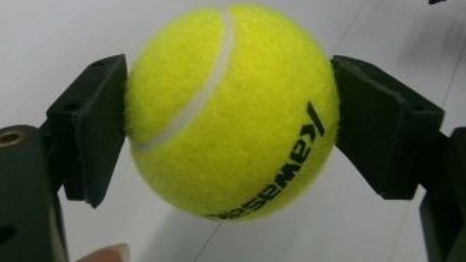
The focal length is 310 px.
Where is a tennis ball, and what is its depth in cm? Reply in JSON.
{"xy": [231, 101], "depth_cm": 7.7}
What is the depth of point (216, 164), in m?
0.081
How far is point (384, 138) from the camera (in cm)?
8.2
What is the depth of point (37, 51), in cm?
22.7
